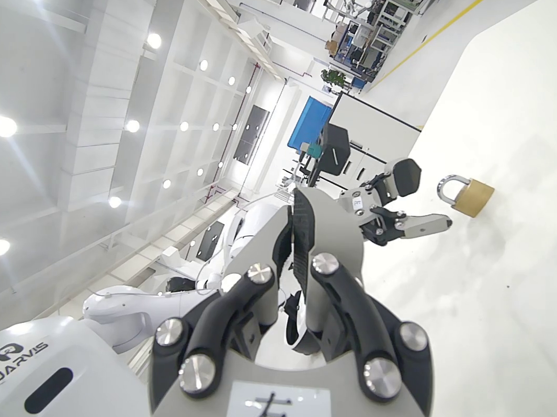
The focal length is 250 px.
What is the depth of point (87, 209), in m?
3.552
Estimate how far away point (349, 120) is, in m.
2.146
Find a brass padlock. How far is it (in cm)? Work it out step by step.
Location: (472, 199)
Edge pixels: (455, 209), (470, 179)
Apparent span = √((470 − 455)² + (209 − 179)²) = 34 px
Actual span ≈ 4.1 cm
Depth = focal length × actual span / apparent span = 250 × 4.1 / 34 = 30.1 cm
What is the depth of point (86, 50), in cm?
259.2
